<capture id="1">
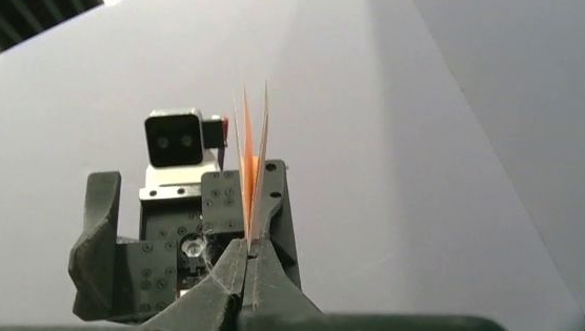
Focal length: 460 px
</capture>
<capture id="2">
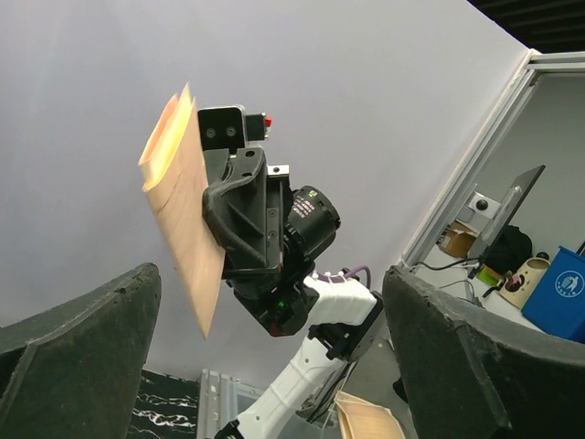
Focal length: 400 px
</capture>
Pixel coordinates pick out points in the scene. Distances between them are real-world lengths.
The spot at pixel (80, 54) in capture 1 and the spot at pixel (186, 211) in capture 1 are 543 millimeters apart.
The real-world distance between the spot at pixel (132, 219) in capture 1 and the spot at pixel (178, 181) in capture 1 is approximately 443 millimeters.
